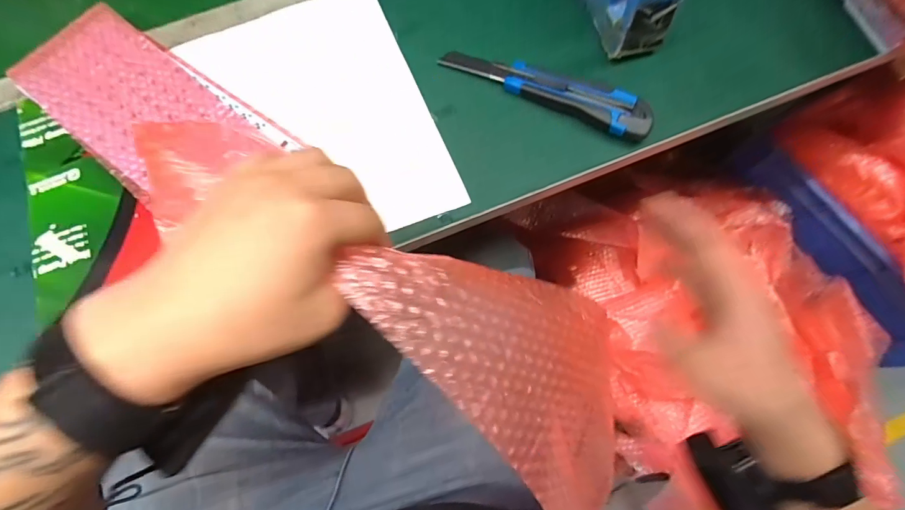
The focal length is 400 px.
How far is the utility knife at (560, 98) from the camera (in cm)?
39.6
